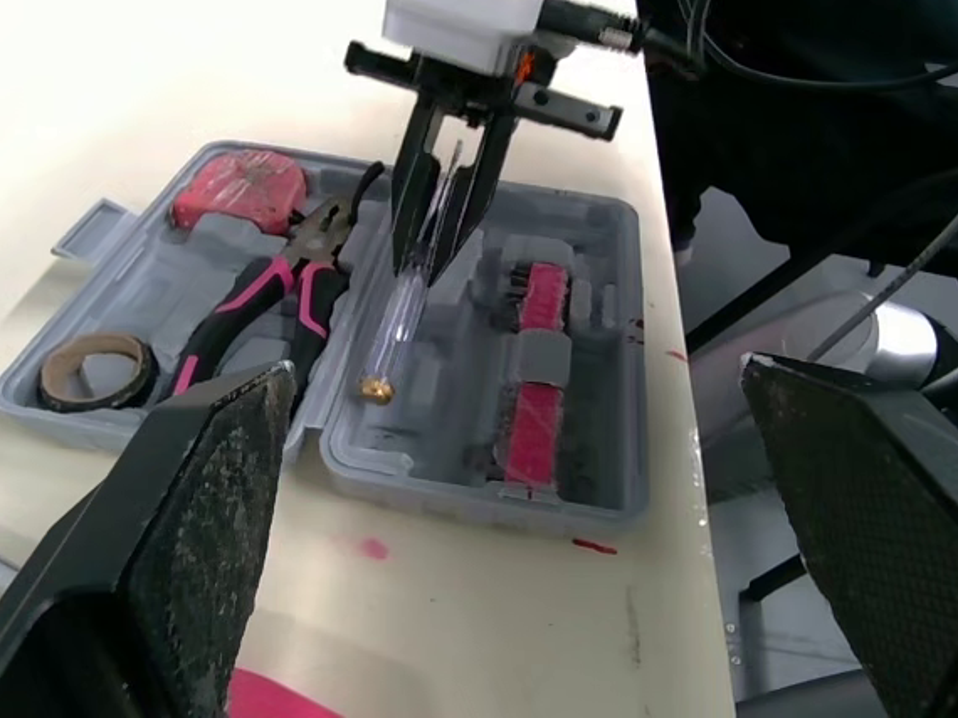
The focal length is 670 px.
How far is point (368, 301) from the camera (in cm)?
28.6
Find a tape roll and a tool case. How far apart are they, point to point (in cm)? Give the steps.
Tape roll: pixel (63, 364), depth ≈ 25.4 cm
Tool case: pixel (414, 453), depth ≈ 24.5 cm
Gap in the image plane ≈ 14.0 cm
Depth gap = 25.4 − 24.5 = 0.9 cm
Distance = √(gap in the image plane² + depth gap²) = √(14.0² + 0.9²) = 14.0 cm
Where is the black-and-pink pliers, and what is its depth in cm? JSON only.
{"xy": [306, 264], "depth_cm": 30.7}
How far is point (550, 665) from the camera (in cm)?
20.7
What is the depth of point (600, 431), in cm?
25.9
